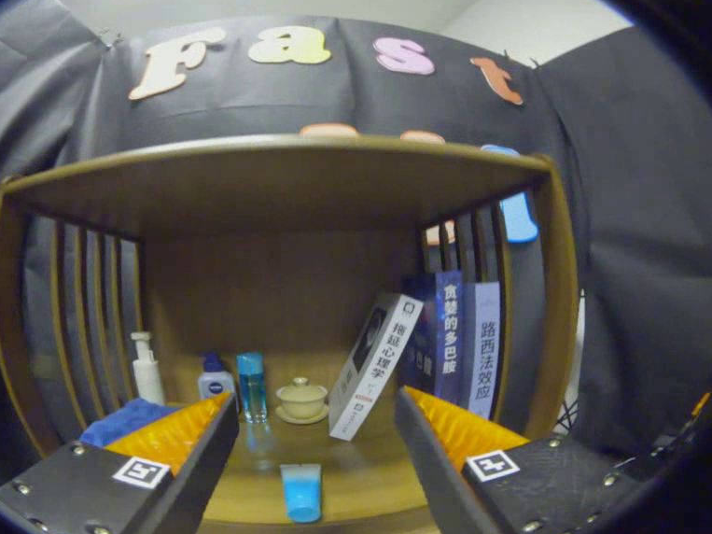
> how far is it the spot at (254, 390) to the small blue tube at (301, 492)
About 23 cm.
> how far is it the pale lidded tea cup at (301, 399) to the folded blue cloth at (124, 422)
About 26 cm.
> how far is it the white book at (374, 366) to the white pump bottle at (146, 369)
About 34 cm.
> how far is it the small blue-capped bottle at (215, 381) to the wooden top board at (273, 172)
About 37 cm.
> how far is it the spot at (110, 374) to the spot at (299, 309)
About 34 cm.
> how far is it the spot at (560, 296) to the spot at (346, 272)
About 37 cm.
